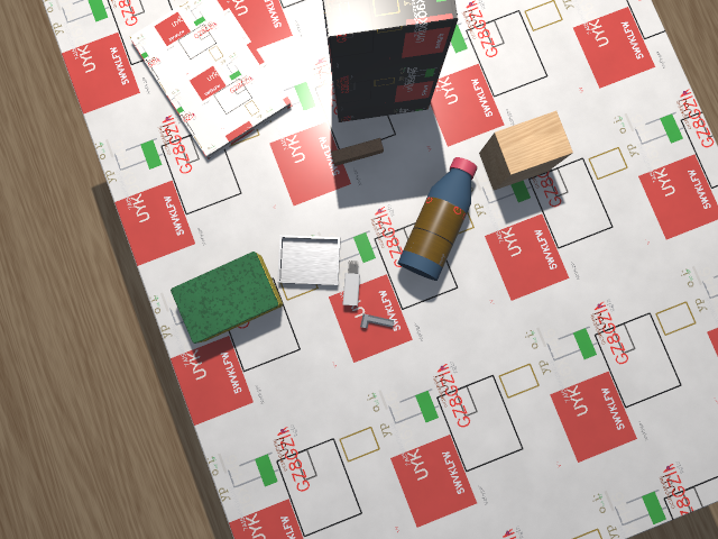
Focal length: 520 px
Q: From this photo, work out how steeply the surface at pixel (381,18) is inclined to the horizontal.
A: 0°
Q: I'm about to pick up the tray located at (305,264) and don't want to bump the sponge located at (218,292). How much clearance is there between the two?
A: 0.5 cm
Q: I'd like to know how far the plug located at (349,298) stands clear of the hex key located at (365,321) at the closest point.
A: 1.1 cm
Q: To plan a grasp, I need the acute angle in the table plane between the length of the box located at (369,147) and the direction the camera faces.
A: 77°
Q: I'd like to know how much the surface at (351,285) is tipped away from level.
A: 0°
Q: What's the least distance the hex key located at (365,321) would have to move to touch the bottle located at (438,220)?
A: 6.2 cm
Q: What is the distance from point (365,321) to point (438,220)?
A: 14.5 cm
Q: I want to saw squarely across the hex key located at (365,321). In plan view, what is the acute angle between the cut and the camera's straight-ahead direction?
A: 12°
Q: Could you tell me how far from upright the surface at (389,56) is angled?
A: 0°
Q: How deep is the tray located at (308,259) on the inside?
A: 0.8 cm
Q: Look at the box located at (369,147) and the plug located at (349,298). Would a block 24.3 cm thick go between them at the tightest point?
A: No
